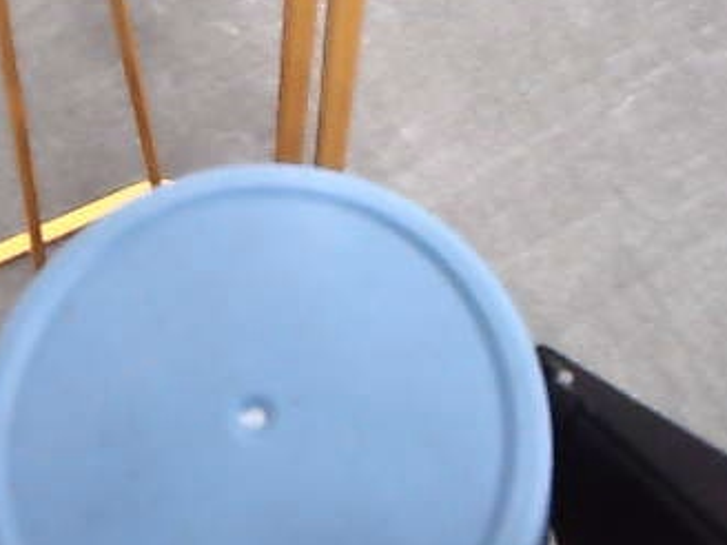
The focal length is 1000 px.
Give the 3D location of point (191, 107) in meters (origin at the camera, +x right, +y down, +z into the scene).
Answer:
(-0.053, -0.051, 0.304)

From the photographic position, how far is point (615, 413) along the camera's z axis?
0.115m

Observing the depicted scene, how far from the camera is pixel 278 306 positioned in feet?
0.343

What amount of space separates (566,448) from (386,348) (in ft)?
0.106

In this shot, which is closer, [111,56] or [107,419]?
[107,419]

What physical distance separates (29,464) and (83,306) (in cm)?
1.7

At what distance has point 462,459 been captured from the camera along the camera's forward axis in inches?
3.86

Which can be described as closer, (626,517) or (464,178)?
(626,517)

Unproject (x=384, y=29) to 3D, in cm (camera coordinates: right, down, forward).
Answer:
(0.7, -8.0, 32.6)

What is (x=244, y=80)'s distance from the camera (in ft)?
1.020

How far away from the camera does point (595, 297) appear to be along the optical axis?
285 millimetres

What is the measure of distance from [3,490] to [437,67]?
0.249 m

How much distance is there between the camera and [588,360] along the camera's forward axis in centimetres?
27.6

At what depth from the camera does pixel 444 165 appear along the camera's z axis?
0.303m

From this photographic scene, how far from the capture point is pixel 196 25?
0.320 m

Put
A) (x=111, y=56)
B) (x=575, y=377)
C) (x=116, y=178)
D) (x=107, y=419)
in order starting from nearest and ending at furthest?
(x=107, y=419)
(x=575, y=377)
(x=116, y=178)
(x=111, y=56)

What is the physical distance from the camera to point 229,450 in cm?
9.7

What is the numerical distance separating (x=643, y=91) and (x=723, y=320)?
0.261 ft

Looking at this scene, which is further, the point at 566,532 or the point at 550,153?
the point at 550,153

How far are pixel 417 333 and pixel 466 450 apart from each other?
0.013 metres

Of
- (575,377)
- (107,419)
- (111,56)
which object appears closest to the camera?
(107,419)

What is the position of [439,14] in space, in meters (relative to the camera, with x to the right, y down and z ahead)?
(0.026, -0.086, 0.332)
